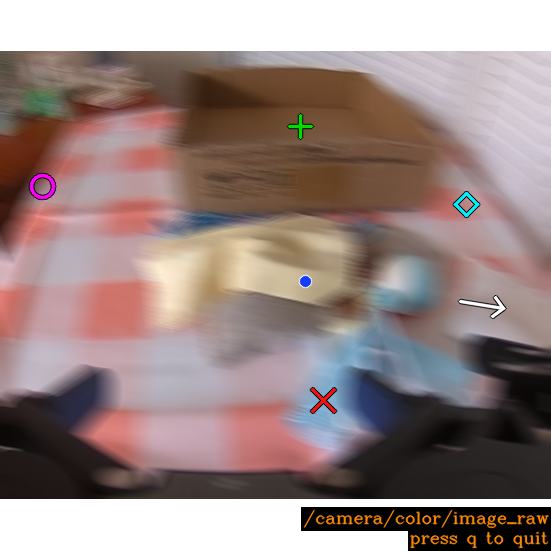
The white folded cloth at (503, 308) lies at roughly 26.5 cm from the camera.
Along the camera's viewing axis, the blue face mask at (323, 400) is 19.8 cm out.
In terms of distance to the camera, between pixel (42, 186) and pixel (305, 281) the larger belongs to pixel (42, 186).
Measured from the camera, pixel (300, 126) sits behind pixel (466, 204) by 7.0 cm.
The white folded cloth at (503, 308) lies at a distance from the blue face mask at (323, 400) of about 18.4 cm.
